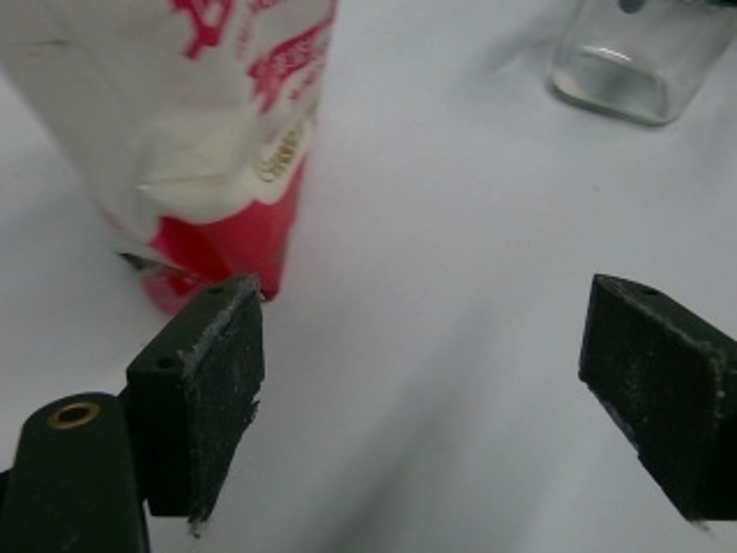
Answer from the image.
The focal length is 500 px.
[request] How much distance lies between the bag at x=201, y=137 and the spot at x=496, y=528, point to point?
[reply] 12.9 centimeters
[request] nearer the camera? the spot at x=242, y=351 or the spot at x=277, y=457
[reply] the spot at x=242, y=351
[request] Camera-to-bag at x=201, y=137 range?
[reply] 10.7 centimeters
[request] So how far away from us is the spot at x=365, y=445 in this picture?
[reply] 15.2 centimeters
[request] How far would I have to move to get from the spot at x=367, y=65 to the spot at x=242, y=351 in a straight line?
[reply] 23.6 centimeters
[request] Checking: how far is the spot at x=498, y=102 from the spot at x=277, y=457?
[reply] 21.5 centimeters
